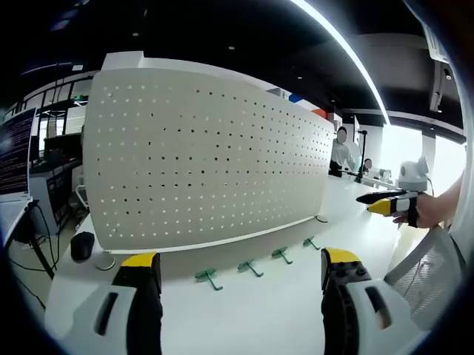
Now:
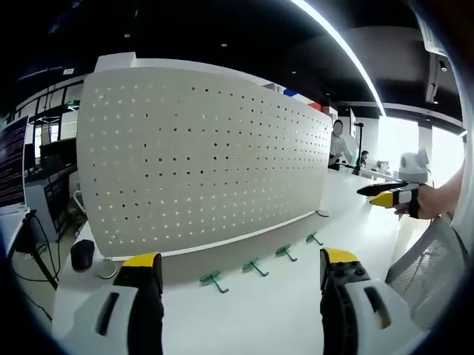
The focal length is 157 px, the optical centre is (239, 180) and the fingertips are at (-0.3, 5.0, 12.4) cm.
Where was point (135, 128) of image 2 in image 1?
[140, 126]
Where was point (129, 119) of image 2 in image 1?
[136, 118]
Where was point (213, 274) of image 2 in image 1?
[208, 272]
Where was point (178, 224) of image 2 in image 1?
[177, 221]
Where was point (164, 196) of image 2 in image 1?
[165, 193]
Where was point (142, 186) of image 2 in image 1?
[144, 182]
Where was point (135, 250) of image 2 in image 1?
[134, 244]
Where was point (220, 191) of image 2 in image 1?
[220, 192]
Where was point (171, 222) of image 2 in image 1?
[171, 219]
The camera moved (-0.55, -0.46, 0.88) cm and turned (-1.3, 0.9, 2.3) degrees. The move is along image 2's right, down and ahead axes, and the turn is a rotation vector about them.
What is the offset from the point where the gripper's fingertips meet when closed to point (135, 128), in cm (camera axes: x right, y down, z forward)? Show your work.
Same point in image 1: (140, 126)
Lens distortion: too large to triangulate
Depth by eye ≈ 20.5 cm
Right of the camera ≈ -17.1 cm
Down from the camera ≈ -8.6 cm
From the fingertips = (right, down, depth) - fingertips = (-17.1, -8.6, 20.5) - (-0.3, 5.0, 12.4) = (-16.8, -13.6, 8.1) cm
Between the fingers? no
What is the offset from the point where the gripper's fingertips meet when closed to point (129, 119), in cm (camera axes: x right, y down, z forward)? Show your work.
Same point in image 1: (136, 118)
Lens distortion: too large to triangulate
Depth by eye ≈ 19.5 cm
Right of the camera ≈ -17.8 cm
Down from the camera ≈ -10.0 cm
From the fingertips = (right, down, depth) - fingertips = (-17.8, -10.0, 19.5) - (-0.3, 5.0, 12.4) = (-17.5, -15.0, 7.1) cm
Between the fingers? no
